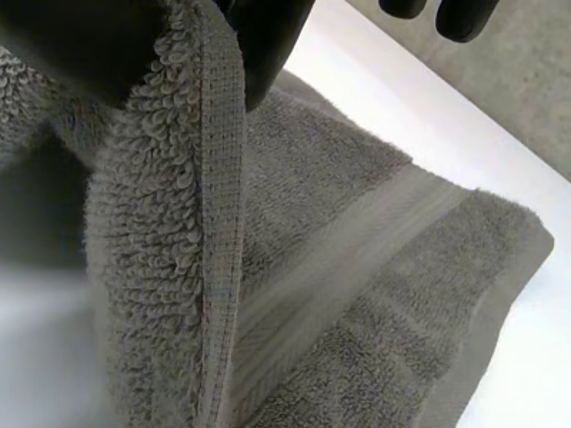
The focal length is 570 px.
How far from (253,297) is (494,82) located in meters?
0.528

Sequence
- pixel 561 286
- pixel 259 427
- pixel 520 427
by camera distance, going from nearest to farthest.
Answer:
pixel 259 427 → pixel 520 427 → pixel 561 286

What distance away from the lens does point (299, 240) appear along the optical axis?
268 millimetres

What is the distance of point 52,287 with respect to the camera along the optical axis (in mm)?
199

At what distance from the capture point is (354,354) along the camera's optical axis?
0.773 feet

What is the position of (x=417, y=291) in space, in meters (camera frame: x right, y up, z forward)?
(0.063, -0.037, 0.283)

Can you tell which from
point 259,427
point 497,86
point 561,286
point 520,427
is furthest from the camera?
point 497,86

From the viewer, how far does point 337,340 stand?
0.237 meters

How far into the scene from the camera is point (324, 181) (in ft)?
1.006

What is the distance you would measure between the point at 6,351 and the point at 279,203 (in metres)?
0.144

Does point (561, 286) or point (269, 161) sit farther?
point (561, 286)

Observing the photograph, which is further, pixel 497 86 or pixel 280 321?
pixel 497 86

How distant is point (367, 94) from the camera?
0.501 meters

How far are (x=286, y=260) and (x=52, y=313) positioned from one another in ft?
0.340

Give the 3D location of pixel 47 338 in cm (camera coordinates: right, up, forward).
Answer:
(-8.0, -4.2, 18.6)

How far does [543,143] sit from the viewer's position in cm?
64.2

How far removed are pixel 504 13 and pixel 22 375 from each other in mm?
629

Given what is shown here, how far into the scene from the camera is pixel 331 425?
0.682 feet

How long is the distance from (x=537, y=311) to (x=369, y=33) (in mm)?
415

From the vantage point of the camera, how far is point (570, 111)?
0.619 meters

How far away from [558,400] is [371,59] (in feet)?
1.267

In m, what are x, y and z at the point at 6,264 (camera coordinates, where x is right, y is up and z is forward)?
(-0.100, -0.018, 0.195)
